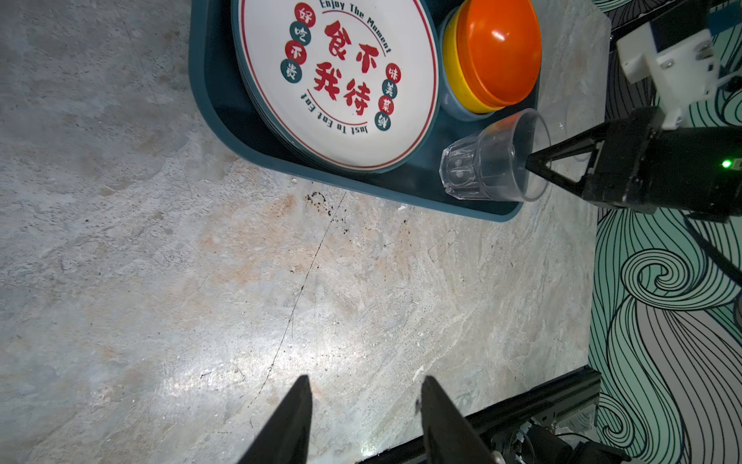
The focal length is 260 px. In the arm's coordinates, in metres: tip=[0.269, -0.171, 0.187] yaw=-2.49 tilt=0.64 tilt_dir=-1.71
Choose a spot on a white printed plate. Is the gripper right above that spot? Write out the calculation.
White printed plate: pixel (338, 63)
Going straight down, the gripper lands at: (274, 289)
Offset right in the picture ≈ 0.054 m
Offset up in the picture ≈ 0.199 m
Picture right, in the arm's axes = (cos(yaw), sin(yaw)) = (cos(-2.49), sin(-2.49)) = (-0.795, -0.606)
Picture up, in the arm's axes = (-sin(yaw), cos(yaw)) = (0.606, -0.795)
Move = offset right × picture right + offset up × picture up = 0.054 × (-0.795, -0.606) + 0.199 × (0.606, -0.795) = (0.078, -0.191) m
Goal = tip + move = (0.269, -0.171) + (0.078, -0.191) = (0.347, -0.362) m
Distance to move = √(0.078² + (-0.191)²) = 0.206 m
Lined up (within 0.02 m)? 0.206 ≥ 0.02, so no
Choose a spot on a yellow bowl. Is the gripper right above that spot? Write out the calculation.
Yellow bowl: pixel (452, 65)
Going straight down, the gripper lands at: (274, 289)
Offset right in the picture ≈ 0.168 m
Offset up in the picture ≈ 0.214 m
Picture right, in the arm's axes = (cos(yaw), sin(yaw)) = (cos(-2.49), sin(-2.49)) = (-0.795, -0.606)
Picture up, in the arm's axes = (-sin(yaw), cos(yaw)) = (0.606, -0.795)
Move = offset right × picture right + offset up × picture up = 0.168 × (-0.795, -0.606) + 0.214 × (0.606, -0.795) = (-0.004, -0.272) m
Goal = tip + move = (0.269, -0.171) + (-0.004, -0.272) = (0.265, -0.443) m
Distance to move = √((-0.004)² + (-0.272)²) = 0.272 m
Lined up (within 0.02 m)? 0.272 ≥ 0.02, so no
